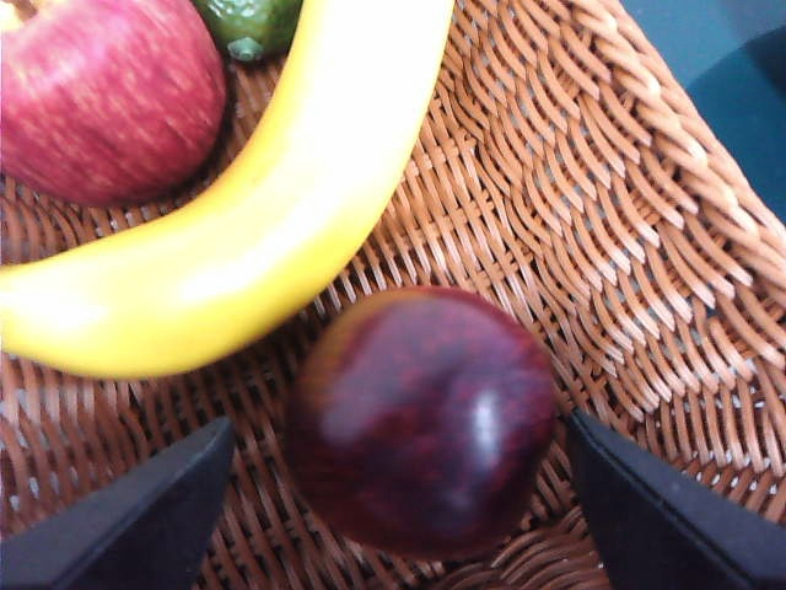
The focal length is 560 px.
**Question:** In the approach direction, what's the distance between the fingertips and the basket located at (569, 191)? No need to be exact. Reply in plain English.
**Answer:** Only counting the approach direction, the basket located at (569, 191) is forward of the fingertip plane by 2 inches.

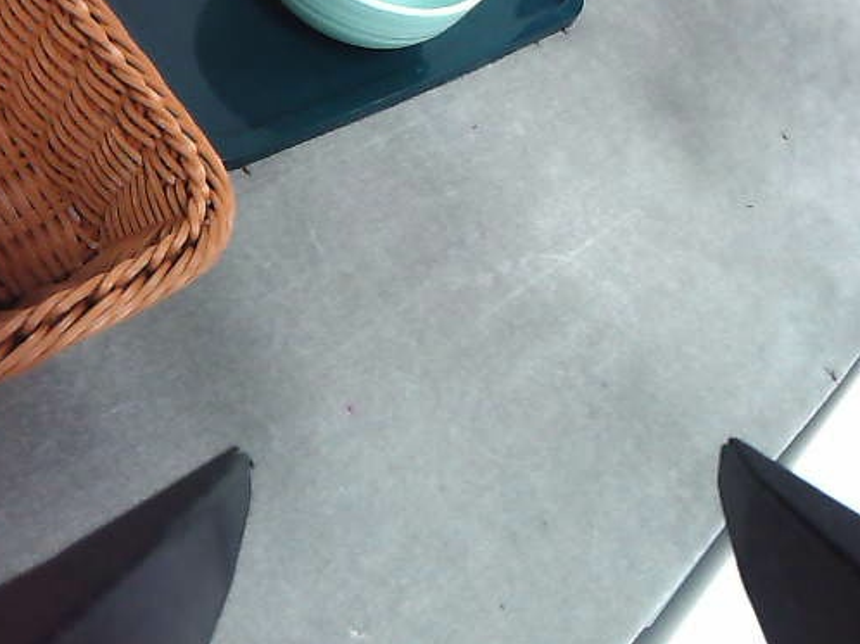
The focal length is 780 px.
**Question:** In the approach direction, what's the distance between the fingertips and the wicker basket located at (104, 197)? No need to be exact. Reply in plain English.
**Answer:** Only counting the approach direction, the wicker basket located at (104, 197) is forward of the fingertip plane by 6 inches.

